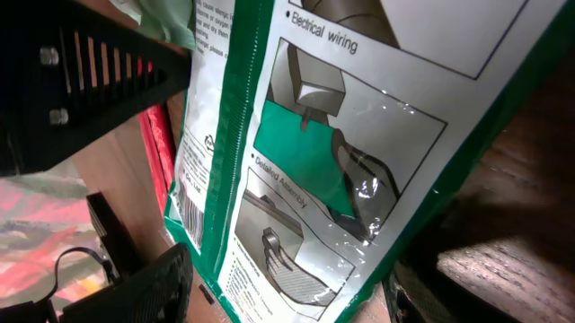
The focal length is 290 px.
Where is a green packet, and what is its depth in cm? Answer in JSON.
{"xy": [356, 95], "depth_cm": 7.7}
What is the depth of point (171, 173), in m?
0.203
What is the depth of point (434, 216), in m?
0.079
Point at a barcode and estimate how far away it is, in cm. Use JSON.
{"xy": [192, 215], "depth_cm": 16.2}
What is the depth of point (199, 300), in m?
0.244
